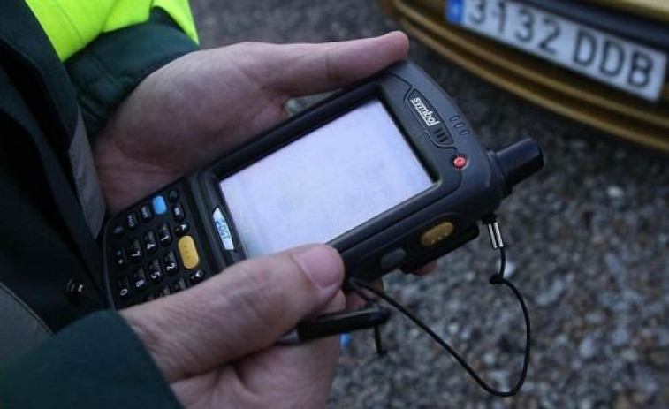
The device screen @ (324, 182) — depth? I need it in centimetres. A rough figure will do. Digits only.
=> 48
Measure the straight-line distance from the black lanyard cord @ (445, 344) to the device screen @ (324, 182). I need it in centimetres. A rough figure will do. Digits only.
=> 8
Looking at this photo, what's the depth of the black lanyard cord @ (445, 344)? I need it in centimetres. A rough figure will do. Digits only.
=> 44
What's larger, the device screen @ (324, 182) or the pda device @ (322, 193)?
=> pda device
